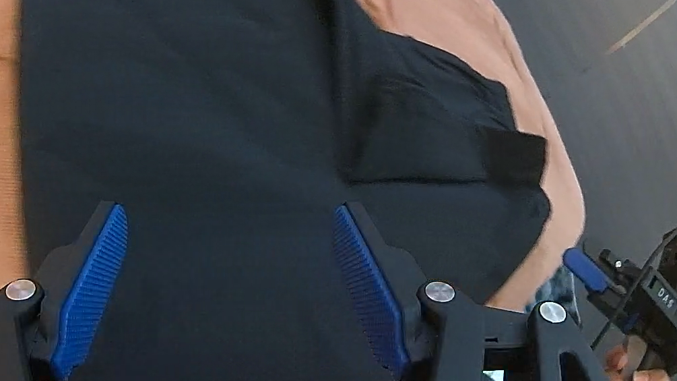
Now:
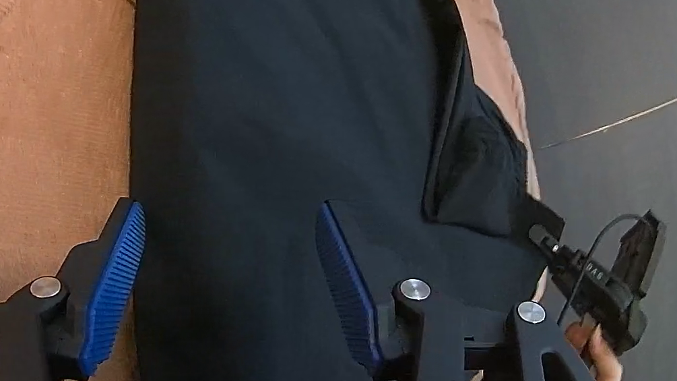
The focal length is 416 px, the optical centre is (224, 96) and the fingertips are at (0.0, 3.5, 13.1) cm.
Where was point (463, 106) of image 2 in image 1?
[367, 68]
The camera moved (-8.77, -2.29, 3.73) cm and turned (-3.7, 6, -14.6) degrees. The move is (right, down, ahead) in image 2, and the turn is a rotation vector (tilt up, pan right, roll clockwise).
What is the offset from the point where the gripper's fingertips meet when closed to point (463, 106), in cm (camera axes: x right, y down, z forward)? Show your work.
Match in image 1: (367, 68)
Lens distortion: too large to triangulate
Estimated depth ≈ 24.6 cm
Right of the camera ≈ 16.1 cm
Down from the camera ≈ 0.7 cm
Offset = (right, down, depth) − fingertips = (16.1, 0.7, 24.6) − (0.0, 3.5, 13.1) = (16.1, -2.8, 11.5) cm
Between the fingers? no
